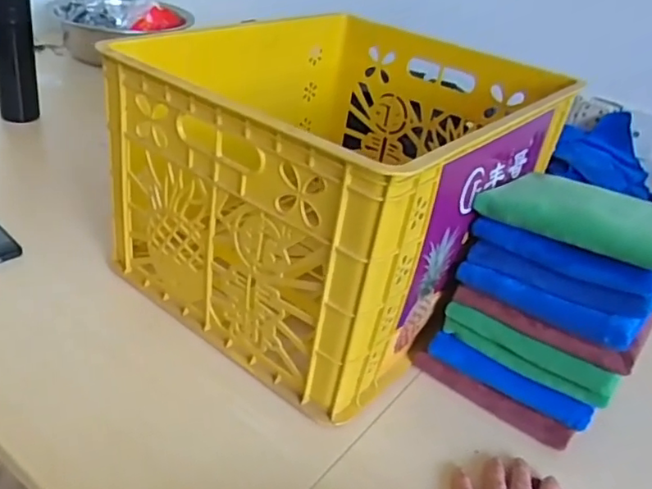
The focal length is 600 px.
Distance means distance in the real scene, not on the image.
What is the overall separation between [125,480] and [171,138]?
1.088 feet

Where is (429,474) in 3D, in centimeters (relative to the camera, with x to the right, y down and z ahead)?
(9.5, 21.4, 56.9)

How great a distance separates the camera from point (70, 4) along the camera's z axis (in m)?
1.536

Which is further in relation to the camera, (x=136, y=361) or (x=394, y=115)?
(x=394, y=115)

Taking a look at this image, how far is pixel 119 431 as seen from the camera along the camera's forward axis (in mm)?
548

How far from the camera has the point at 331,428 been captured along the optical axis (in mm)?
599

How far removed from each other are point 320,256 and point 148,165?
0.820ft

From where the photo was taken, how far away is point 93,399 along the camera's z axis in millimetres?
577

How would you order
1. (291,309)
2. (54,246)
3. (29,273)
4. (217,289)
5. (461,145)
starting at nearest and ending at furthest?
(461,145)
(291,309)
(217,289)
(29,273)
(54,246)

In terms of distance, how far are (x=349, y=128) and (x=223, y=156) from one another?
0.537 meters

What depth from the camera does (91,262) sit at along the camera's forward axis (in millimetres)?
789

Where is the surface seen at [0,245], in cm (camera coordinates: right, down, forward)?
(-44.2, 0.2, 77.6)

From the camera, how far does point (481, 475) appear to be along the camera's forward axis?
1.887 ft

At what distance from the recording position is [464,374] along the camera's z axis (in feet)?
2.215

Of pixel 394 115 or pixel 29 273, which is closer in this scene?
pixel 29 273

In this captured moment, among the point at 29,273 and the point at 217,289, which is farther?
the point at 29,273

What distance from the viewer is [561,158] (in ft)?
4.427

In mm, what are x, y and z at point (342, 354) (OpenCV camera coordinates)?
(15, 104, 567)

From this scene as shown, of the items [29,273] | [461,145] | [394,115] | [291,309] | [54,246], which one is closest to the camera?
[461,145]

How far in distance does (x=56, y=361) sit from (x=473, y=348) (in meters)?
0.451

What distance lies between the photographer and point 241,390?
626 millimetres

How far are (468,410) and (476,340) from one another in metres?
0.078

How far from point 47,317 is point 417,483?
1.463 ft
